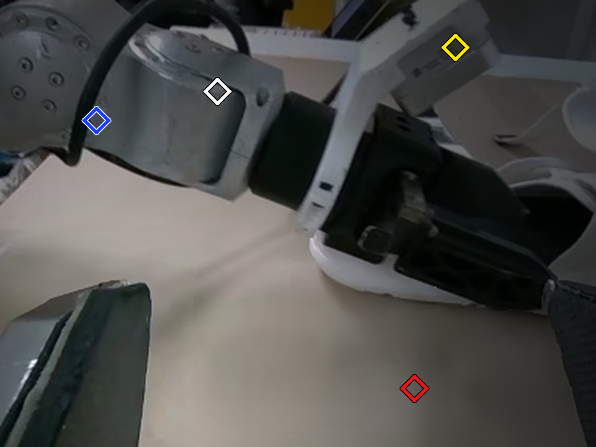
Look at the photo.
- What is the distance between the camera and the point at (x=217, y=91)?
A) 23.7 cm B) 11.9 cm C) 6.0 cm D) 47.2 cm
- A)
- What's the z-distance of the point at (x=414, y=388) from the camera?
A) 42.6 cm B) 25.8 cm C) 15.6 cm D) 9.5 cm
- B)
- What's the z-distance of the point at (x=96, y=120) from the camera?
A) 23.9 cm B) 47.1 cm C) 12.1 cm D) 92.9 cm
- A)
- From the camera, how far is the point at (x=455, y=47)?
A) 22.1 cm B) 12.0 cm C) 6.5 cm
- A)
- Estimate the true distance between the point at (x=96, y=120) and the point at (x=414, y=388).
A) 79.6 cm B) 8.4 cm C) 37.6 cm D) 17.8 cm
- D)
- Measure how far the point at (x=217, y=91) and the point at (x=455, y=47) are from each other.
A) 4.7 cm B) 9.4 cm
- B)
